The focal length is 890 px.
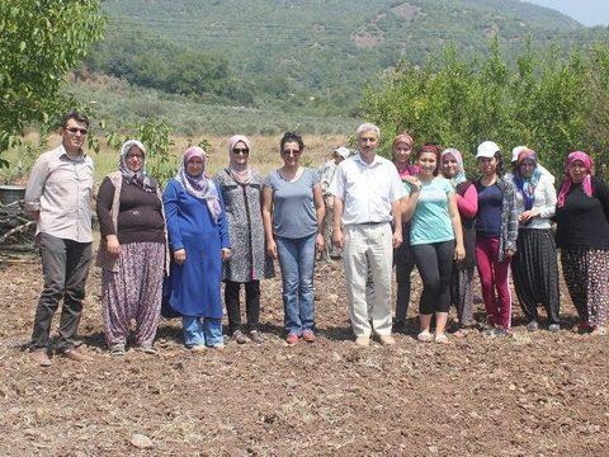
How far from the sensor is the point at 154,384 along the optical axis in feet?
18.3

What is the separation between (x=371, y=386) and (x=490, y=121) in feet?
25.8

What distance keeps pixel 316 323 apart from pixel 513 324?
1597 millimetres

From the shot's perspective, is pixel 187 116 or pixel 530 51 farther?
pixel 187 116

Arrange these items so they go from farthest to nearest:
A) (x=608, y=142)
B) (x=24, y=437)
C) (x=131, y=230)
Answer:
(x=608, y=142) > (x=131, y=230) > (x=24, y=437)

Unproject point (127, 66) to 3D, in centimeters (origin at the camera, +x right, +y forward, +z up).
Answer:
(-1268, 6431, 1160)

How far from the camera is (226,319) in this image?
293 inches

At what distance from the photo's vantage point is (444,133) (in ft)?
40.9

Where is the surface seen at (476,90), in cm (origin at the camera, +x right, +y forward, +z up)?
(244, 1264, 196)

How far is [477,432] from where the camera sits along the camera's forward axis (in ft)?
16.3

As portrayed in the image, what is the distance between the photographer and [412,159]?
1169cm

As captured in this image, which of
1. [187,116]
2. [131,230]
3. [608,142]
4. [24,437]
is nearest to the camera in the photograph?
[24,437]

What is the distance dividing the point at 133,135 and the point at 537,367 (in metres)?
6.29

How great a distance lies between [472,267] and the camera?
6.70 meters

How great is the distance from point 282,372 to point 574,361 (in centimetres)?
205

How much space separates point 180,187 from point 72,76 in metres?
51.7

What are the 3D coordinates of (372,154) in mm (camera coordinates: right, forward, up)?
(477, 6256, 521)

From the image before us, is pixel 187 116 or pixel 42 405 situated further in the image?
pixel 187 116

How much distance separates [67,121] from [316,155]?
78.9 ft

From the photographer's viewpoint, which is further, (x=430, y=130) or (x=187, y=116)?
(x=187, y=116)

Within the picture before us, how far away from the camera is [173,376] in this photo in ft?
18.8

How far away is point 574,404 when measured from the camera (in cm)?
542

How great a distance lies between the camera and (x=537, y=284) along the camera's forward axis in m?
6.90
